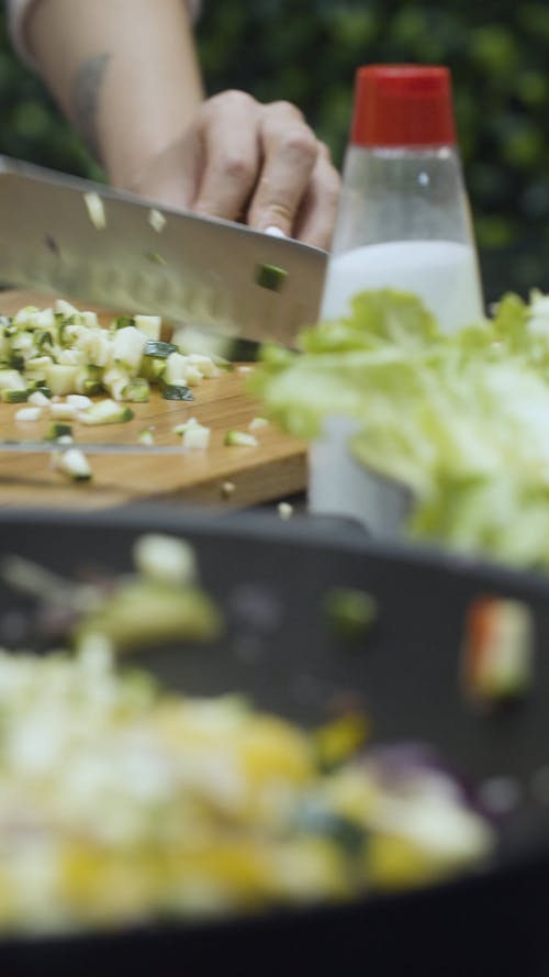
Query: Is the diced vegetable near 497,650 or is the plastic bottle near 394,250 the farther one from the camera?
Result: the plastic bottle
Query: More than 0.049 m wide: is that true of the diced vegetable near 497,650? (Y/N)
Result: N
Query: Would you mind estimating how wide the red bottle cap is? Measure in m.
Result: 0.038 m
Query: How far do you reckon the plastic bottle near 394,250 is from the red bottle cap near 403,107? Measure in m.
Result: 0.073 m
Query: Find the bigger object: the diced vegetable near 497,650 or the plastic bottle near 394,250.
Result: the plastic bottle
